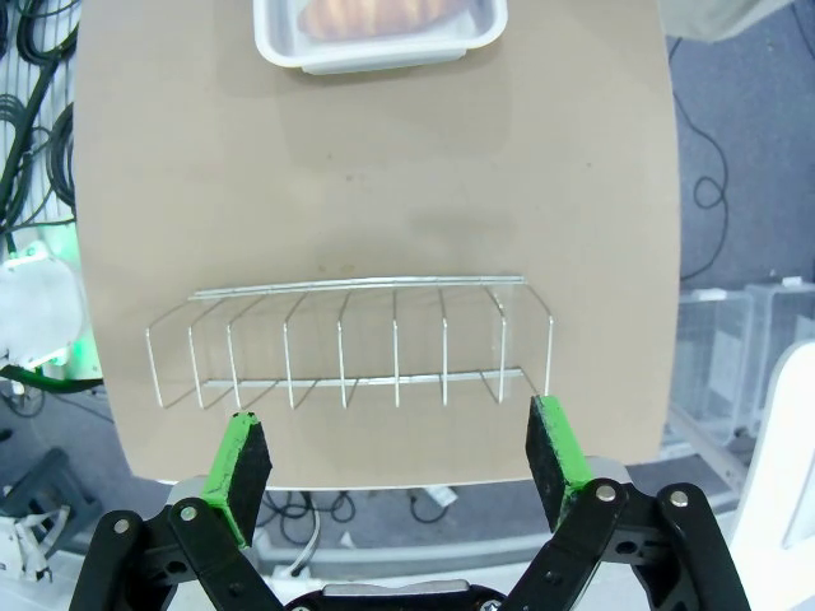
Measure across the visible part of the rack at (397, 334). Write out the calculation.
Actual span ≈ 11.4 cm
Edge pixels: (348, 280), (351, 402)
Span in pixels = sqrt((351 - 348)^2 + (402 - 280)^2) = 122 px
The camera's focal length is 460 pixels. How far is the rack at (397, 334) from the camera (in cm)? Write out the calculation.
Distance = focal length * actual span / span in pixels = 460 * 11.4 / 122 = 43.0 cm
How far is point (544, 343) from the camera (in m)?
0.411
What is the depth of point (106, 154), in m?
0.373
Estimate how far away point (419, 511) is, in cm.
148.5
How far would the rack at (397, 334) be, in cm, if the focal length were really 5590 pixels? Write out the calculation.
Distance = focal length * actual span / span in pixels = 5590 * 11.4 / 122 = 522.3 cm
